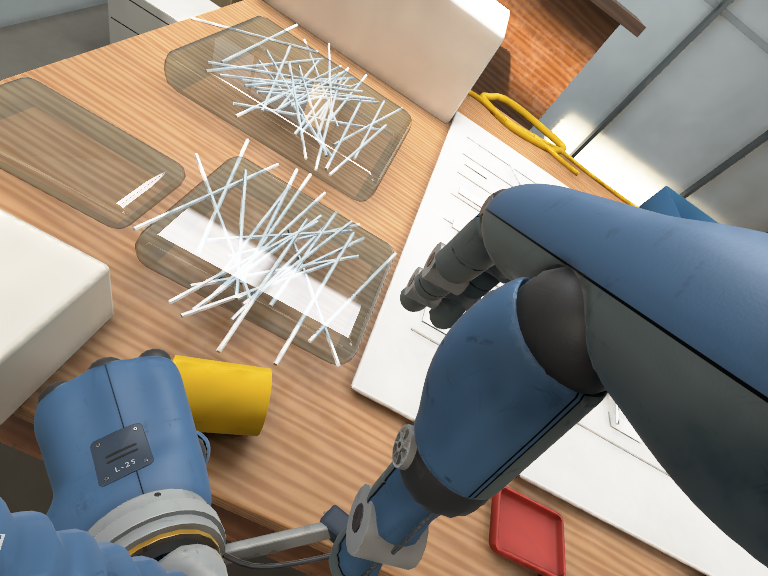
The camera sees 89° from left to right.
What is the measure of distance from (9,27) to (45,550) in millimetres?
2534

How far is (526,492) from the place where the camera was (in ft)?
2.29

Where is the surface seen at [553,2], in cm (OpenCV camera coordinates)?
(71.5, -120.4, 164.0)

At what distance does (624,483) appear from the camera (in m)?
0.79

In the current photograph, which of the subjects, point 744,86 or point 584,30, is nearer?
point 584,30

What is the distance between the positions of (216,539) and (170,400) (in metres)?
0.12

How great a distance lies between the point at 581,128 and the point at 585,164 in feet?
0.89

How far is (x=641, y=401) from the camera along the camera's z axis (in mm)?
81

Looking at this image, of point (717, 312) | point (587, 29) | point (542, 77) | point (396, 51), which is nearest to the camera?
point (717, 312)

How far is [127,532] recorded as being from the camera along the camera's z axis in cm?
22.6

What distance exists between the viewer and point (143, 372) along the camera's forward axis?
340 millimetres

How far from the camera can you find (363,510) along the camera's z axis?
176 millimetres

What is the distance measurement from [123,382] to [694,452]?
0.38 metres

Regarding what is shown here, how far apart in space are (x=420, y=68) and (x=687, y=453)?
1448 mm

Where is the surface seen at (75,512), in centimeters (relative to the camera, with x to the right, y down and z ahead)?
(-20.0, 14.6, 25.3)

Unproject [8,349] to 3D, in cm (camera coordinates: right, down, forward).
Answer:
(-36.5, 6.0, 37.8)

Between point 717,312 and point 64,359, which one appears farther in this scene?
point 64,359

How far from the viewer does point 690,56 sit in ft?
7.33

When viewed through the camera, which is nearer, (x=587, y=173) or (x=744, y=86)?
(x=587, y=173)

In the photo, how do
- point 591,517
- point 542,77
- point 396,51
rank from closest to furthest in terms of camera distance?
point 591,517, point 396,51, point 542,77

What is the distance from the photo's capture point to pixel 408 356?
2.368 ft

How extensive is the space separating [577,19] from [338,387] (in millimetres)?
1884

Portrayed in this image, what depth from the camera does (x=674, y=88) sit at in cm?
235.4
